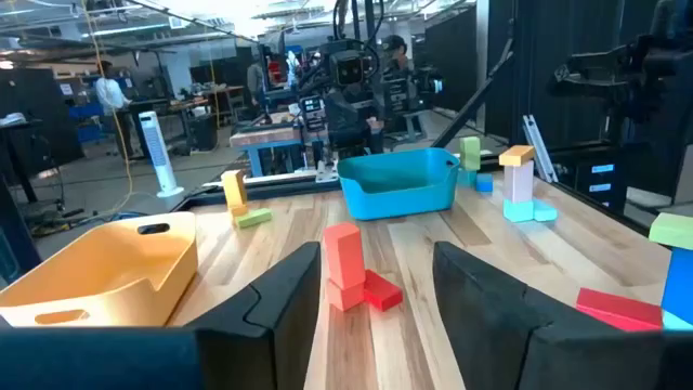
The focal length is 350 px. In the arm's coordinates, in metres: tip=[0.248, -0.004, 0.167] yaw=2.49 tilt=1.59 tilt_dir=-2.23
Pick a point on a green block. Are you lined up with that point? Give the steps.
Green block: pixel (672, 226)
Where the gripper would land if lowered vertically: below the image
Error right in the image ≈ 0.221 m
Error up in the image ≈ 0.140 m
Image right, in the arm's axes = (cos(yaw), sin(yaw)) = (cos(2.49), sin(2.49)) = (-0.795, 0.606)
Image up, in the arm's axes = (-sin(yaw), cos(yaw)) = (-0.606, -0.795)
Move = error right × image right + error up × image up = 0.221 × (-0.795, 0.606) + 0.140 × (-0.606, -0.795) = (-0.261, 0.023) m
New position = tip + move = (0.248, -0.004) + (-0.261, 0.023) = (-0.013, 0.019) m
Length of the move = √((-0.261)² + 0.023²) = 0.262 m
Lined up (within 0.02 m)? 0.262 ≥ 0.02, so no
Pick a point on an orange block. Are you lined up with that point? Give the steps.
Orange block: pixel (342, 234)
Where the gripper would land if lowered vertically: below the image
Error right in the image ≈ -0.030 m
Error up in the image ≈ 0.224 m
Image right, in the arm's axes = (cos(yaw), sin(yaw)) = (cos(2.49), sin(2.49)) = (-0.795, 0.606)
Image up, in the arm's axes = (-sin(yaw), cos(yaw)) = (-0.606, -0.795)
Move = error right × image right + error up × image up = -0.030 × (-0.795, 0.606) + 0.224 × (-0.606, -0.795) = (-0.112, -0.196) m
New position = tip + move = (0.248, -0.004) + (-0.112, -0.196) = (0.136, -0.200) m
Length of the move = √((-0.112)² + (-0.196)²) = 0.226 m
Lined up (within 0.02 m)? 0.226 ≥ 0.02, so no
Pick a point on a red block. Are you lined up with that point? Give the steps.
Red block: pixel (633, 315)
Where the gripper would land if lowered vertically: below the image
Error right in the image ≈ 0.215 m
Error up in the image ≈ 0.155 m
Image right, in the arm's axes = (cos(yaw), sin(yaw)) = (cos(2.49), sin(2.49)) = (-0.795, 0.606)
Image up, in the arm's axes = (-sin(yaw), cos(yaw)) = (-0.606, -0.795)
Move = error right × image right + error up × image up = 0.215 × (-0.795, 0.606) + 0.155 × (-0.606, -0.795) = (-0.265, 0.007) m
New position = tip + move = (0.248, -0.004) + (-0.265, 0.007) = (-0.017, 0.003) m
Length of the move = √((-0.265)² + 0.007²) = 0.265 m
Lined up (within 0.02 m)? 0.265 ≥ 0.02, so no
